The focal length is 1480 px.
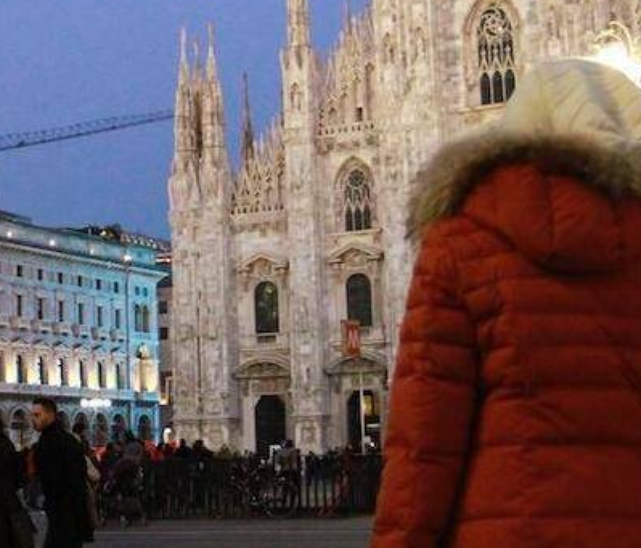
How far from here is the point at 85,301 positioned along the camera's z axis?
3019 inches

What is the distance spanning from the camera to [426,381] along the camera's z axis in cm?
265

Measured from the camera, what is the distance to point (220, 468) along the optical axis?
24.8 meters

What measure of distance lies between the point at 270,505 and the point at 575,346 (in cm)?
2276

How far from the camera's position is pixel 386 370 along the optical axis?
2003 inches

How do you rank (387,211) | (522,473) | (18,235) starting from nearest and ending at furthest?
(522,473)
(387,211)
(18,235)

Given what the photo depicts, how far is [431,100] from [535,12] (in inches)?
173

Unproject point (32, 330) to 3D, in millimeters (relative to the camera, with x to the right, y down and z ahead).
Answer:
(-14066, 2770, 71720)

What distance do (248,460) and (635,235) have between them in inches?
966

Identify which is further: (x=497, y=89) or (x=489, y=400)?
(x=497, y=89)

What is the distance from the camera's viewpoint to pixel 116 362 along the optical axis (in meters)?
78.7

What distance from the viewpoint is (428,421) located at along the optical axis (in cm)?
263

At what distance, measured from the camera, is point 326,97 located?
5339 centimetres

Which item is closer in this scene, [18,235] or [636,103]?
[636,103]

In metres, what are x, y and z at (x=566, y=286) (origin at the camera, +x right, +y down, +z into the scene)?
(0.43, 0.02, 2.67)

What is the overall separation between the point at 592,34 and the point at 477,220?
4592 centimetres

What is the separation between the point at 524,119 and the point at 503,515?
2.41 feet

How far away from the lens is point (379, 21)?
51375 millimetres

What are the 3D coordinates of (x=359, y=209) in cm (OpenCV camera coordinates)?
(134, -227, 5271)

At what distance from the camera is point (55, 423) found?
9852mm

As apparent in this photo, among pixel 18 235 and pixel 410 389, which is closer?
pixel 410 389

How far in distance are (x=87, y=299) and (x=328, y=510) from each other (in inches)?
2107

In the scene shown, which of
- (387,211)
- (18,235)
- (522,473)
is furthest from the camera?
(18,235)
